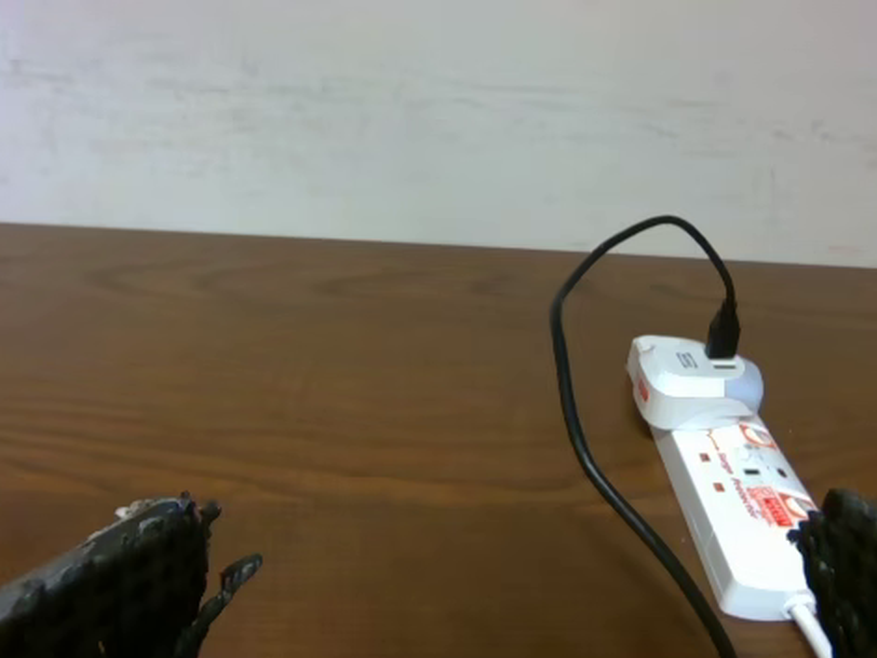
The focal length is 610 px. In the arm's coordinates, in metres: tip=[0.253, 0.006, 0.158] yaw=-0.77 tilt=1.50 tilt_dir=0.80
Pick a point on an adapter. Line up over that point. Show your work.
Adapter: at (697, 373)
Where the gripper would land: below the picture
Error right in the picture ≈ 0.119 m
Error up in the picture ≈ 0.228 m
Picture right, in the arm's axes = (cos(yaw), sin(yaw)) = (cos(-0.77), sin(-0.77)) = (0.718, -0.696)
Picture up, in the arm's axes = (-sin(yaw), cos(yaw)) = (0.696, 0.718)
Move = error right × picture right + error up × picture up = 0.119 × (0.718, -0.696) + 0.228 × (0.696, 0.718) = (0.244, 0.081) m
Target = tip + move = (0.253, 0.006) + (0.244, 0.081) = (0.497, 0.087) m
Distance to move = √(0.244² + 0.081²) = 0.257 m
Lined up already (within 0.02 m)? 0.257 ≥ 0.02, so no
